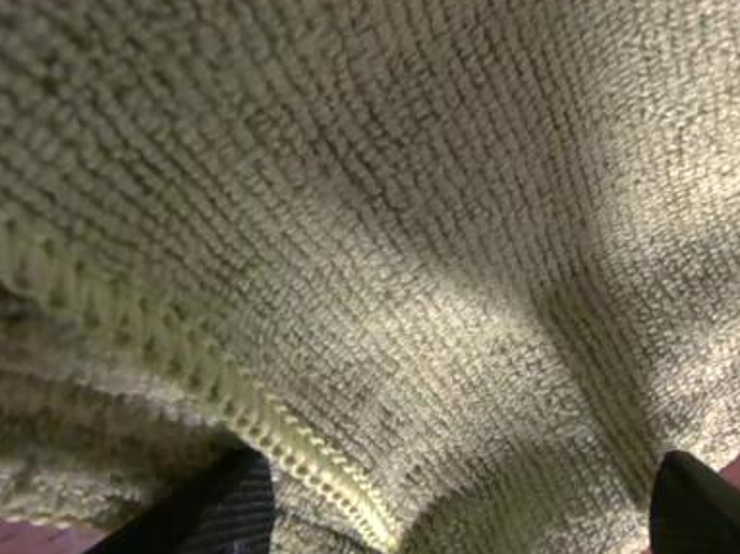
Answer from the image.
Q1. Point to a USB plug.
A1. I can't find the USB plug in this picture.

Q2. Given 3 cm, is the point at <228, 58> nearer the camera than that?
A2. no

